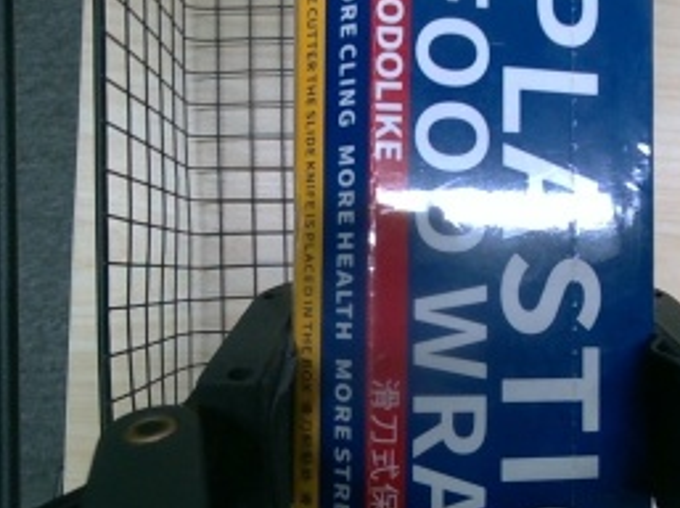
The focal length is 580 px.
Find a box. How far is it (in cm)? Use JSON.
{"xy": [474, 305], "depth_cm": 8.1}
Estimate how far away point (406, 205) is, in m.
0.081
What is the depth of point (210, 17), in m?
0.226
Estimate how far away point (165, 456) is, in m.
0.063
